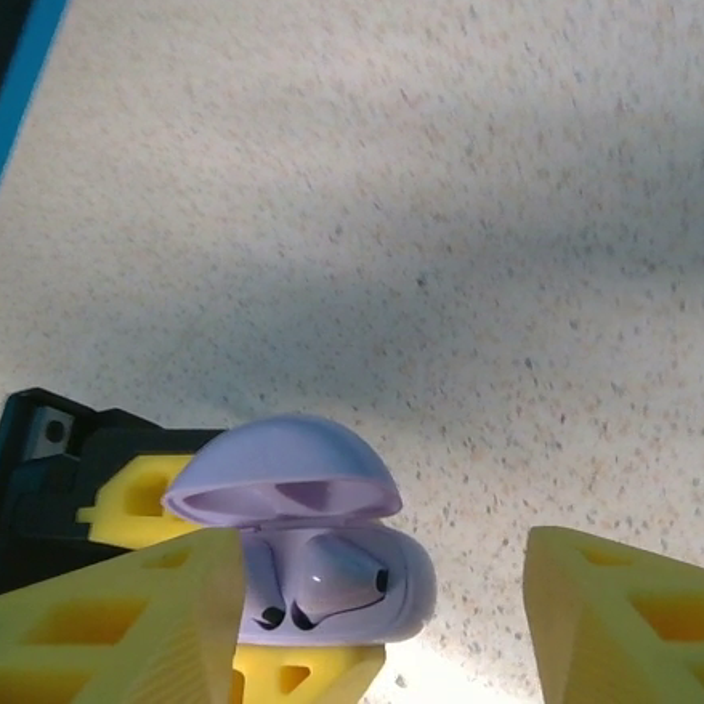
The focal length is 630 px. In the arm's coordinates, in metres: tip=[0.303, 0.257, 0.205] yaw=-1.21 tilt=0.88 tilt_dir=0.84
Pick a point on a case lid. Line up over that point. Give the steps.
Case lid: at (286, 467)
Where the gripper would land: (613, 527)
Offset right in the picture ≈ -0.020 m
Offset up in the picture ≈ 0.014 m
Picture right, in the arm's axes = (cos(yaw), sin(yaw)) = (cos(-1.21), sin(-1.21)) = (0.353, -0.936)
Picture up, in the arm's axes = (-sin(yaw), cos(yaw)) = (0.936, 0.353)
Move = offset right * picture right + offset up * picture up = -0.020 * (0.353, -0.936) + 0.014 * (0.936, 0.353) = (0.006, 0.024) m
Target = tip + move = (0.303, 0.257) + (0.006, 0.024) = (0.309, 0.281) m
Length of the move = sqrt(0.006^2 + 0.024^2) = 0.025 m
Lined up already (within 0.02 m)? 0.025 >= 0.02, so no
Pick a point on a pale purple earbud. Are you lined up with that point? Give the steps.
Pale purple earbud: at (343, 576)
Where the gripper would land: (613, 527)
Offset right in the picture ≈ -0.014 m
Offset up in the picture ≈ -0.004 m
Picture right, in the arm's axes = (cos(yaw), sin(yaw)) = (cos(-1.21), sin(-1.21)) = (0.353, -0.936)
Picture up, in the arm's axes = (-sin(yaw), cos(yaw)) = (0.936, 0.353)
Move = offset right * picture right + offset up * picture up = -0.014 * (0.353, -0.936) + (-0.004) * (0.936, 0.353) = (-0.009, 0.012) m
Target = tip + move = (0.303, 0.257) + (-0.009, 0.012) = (0.294, 0.269) m
Length of the move = sqrt((-0.009)^2 + 0.012^2) = 0.015 m
Lined up (within 0.02 m)? 0.015 < 0.02, so yes
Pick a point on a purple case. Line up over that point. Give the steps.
Purple case: at (308, 491)
Where the gripper would land: (613, 527)
Offset right in the picture ≈ -0.023 m
Offset up in the picture ≈ 0.011 m
Picture right, in the arm's axes = (cos(yaw), sin(yaw)) = (cos(-1.21), sin(-1.21)) = (0.353, -0.936)
Picture up, in the arm's axes = (-sin(yaw), cos(yaw)) = (0.936, 0.353)
Move = offset right * picture right + offset up * picture up = -0.023 * (0.353, -0.936) + 0.011 * (0.936, 0.353) = (0.002, 0.025) m
Target = tip + move = (0.303, 0.257) + (0.002, 0.025) = (0.305, 0.282) m
Length of the move = sqrt(0.002^2 + 0.025^2) = 0.025 m
Lined up already (within 0.02 m)? 0.025 >= 0.02, so no
